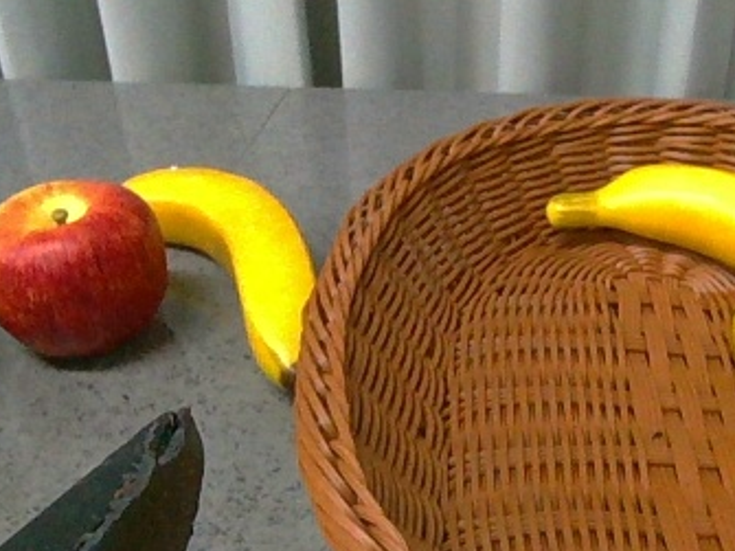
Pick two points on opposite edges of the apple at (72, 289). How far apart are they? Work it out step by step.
Actual span ≈ 7.1 cm
Opposite edges: (72, 181), (72, 356)
Apparent span = 356 − 181 = 175 px
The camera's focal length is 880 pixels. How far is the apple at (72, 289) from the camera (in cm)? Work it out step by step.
Depth = focal length × actual span ÷ apparent span = 880 × 7.1 ÷ 175 = 35.7 cm
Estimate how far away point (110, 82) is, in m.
0.634
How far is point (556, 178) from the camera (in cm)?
41.2
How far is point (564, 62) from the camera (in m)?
0.650
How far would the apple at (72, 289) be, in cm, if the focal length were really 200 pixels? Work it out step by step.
Depth = focal length × actual span ÷ apparent span = 200 × 7.1 ÷ 175 = 8.1 cm
